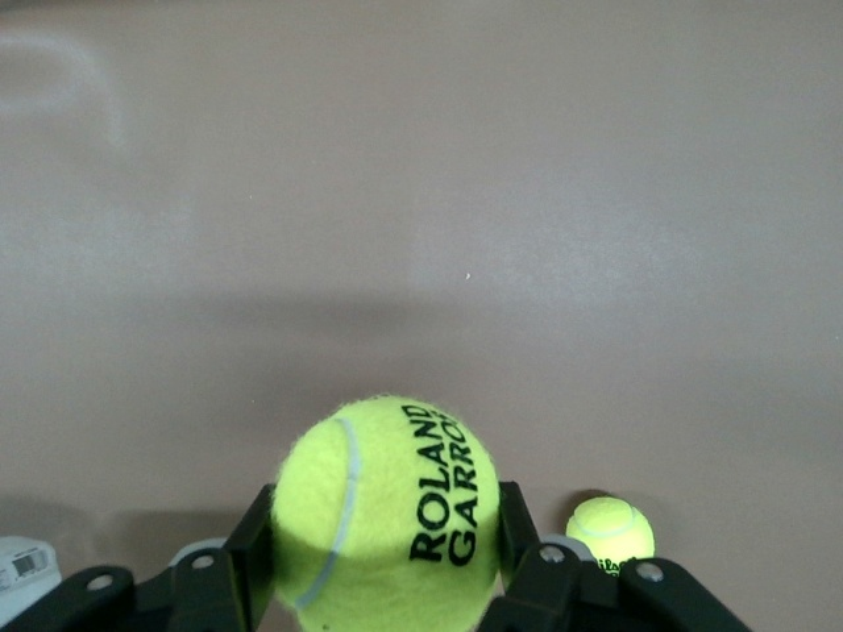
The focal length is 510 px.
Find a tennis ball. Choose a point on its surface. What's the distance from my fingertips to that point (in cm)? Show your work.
Where the fingertips would meet: at (391, 503), depth: about 16.4 cm
Tennis ball: at (387, 497), depth: about 11.7 cm
Forward = object depth - fingertip depth = 11.7 - 16.4 = -4.7 cm
Right of the fingertips: about 0.2 cm
Down from the fingertips: about -1.8 cm
Total distance = sqrt(forward^2 + right^2 + down^2) = sqrt((-4.7)^2 + 0.2^2 + (-1.8)^2) = 5.0 cm
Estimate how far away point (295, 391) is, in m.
0.467
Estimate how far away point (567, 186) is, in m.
0.434
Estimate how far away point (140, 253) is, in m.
0.473
